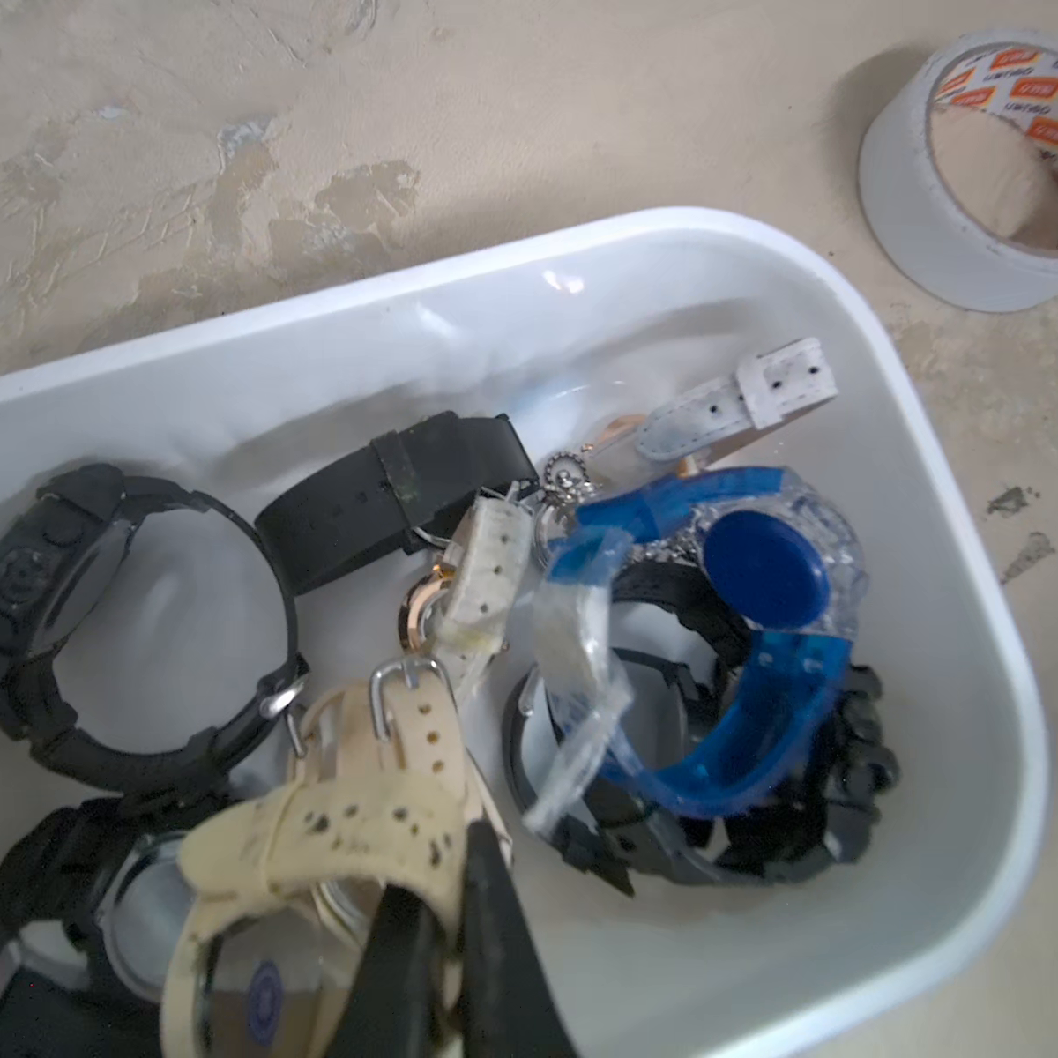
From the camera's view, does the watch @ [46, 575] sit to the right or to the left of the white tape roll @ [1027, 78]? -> left
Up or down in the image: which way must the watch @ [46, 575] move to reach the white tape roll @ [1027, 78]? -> up
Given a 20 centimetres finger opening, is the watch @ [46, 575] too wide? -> nope
